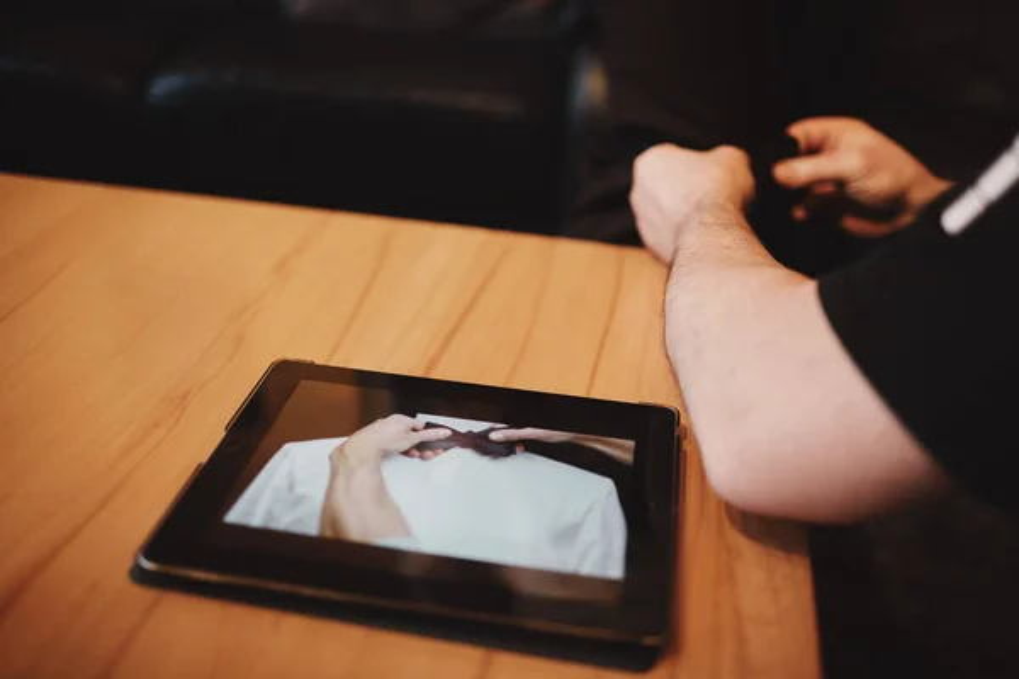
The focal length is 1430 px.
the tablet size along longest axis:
23.6 cm
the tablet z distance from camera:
69.1 cm
